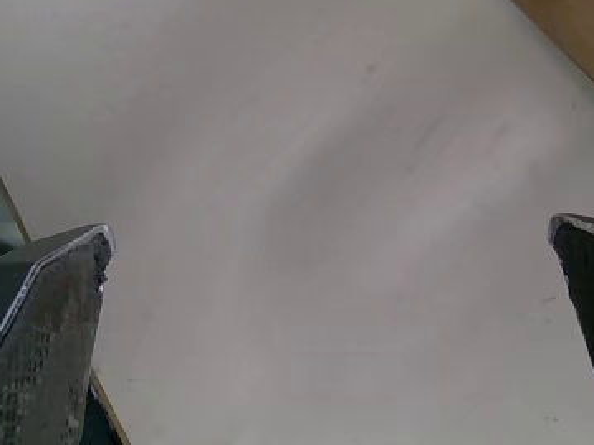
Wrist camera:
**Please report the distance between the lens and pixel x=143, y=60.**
18.9 cm

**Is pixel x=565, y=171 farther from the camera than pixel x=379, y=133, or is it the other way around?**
Pixel x=379, y=133

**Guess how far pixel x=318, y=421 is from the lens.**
13.7 cm

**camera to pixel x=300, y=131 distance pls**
16.4 cm

